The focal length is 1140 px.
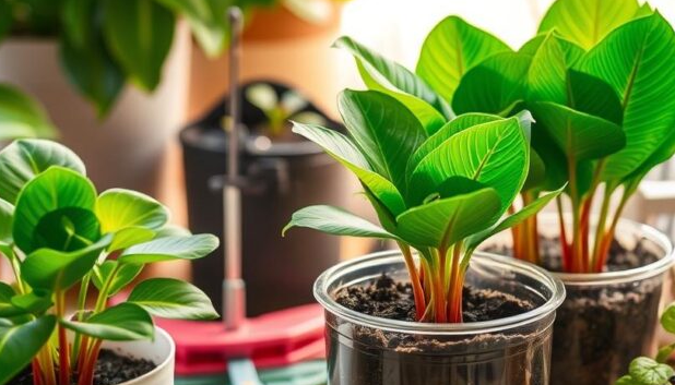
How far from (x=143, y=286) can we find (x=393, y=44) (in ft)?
3.82

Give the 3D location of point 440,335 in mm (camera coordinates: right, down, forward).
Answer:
(66, 91, 729)

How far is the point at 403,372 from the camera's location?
738 mm

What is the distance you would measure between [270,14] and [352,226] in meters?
0.93

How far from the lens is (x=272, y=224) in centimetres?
120

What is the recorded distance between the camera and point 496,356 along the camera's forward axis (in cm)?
74

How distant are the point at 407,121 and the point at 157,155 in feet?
2.31

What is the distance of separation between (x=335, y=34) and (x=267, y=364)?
2.33 ft

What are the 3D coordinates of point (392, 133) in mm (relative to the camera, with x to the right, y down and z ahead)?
(36, -38, 741)

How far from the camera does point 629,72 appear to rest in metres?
0.79

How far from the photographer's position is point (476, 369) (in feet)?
2.42

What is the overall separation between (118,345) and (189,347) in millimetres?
224

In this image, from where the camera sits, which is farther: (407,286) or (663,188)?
(663,188)

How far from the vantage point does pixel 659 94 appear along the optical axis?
0.79 m

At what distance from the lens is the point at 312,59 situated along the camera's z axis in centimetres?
163

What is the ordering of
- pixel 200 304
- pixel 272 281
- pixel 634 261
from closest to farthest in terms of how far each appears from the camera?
pixel 200 304 < pixel 634 261 < pixel 272 281

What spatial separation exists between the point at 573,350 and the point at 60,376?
0.38 meters

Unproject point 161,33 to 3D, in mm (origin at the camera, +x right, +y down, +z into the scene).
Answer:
(-194, -176, 1270)

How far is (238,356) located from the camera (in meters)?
1.08

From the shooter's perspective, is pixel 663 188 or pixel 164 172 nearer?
pixel 663 188

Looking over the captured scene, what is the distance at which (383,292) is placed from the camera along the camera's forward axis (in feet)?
2.71

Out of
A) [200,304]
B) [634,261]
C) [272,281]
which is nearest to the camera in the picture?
[200,304]

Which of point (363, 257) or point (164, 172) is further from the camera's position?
point (164, 172)
